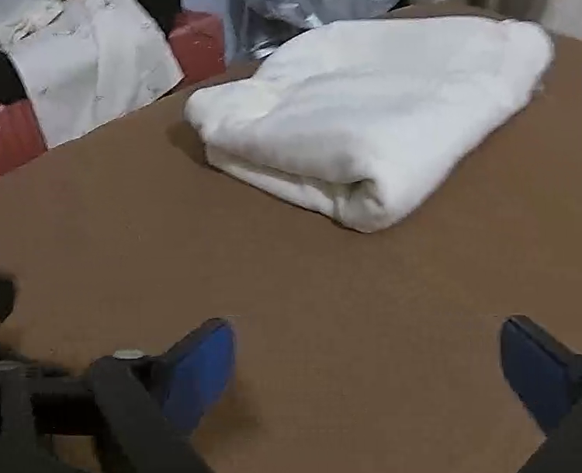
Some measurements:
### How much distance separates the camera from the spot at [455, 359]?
0.365 m

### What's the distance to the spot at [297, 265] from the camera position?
0.452 m

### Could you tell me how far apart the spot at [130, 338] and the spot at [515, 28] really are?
0.535 m

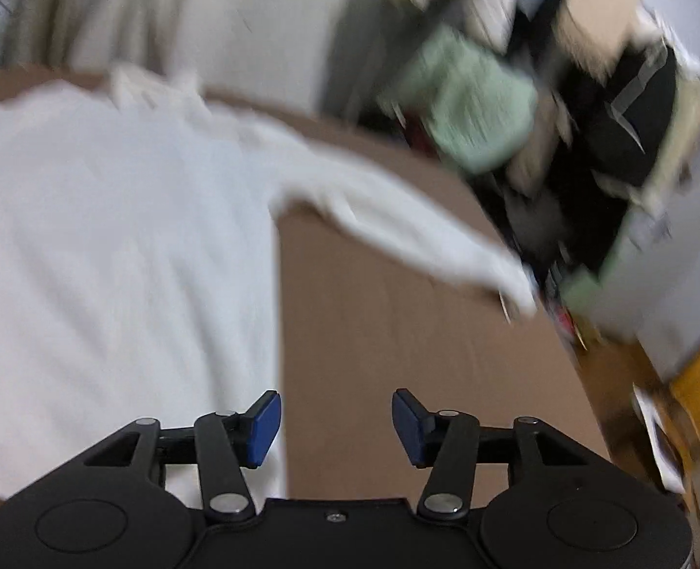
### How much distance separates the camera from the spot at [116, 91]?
0.467 m

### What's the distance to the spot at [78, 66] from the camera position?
0.784 m

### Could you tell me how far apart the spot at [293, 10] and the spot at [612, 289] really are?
2.179 m

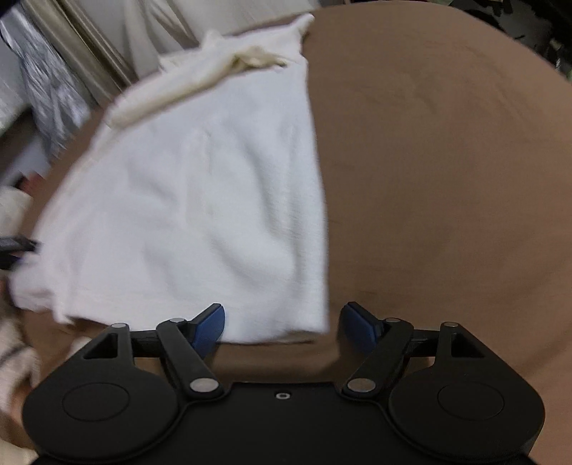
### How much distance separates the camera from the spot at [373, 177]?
0.173 m

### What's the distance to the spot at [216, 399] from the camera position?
0.053 m

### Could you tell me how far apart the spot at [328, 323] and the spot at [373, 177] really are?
0.103 m

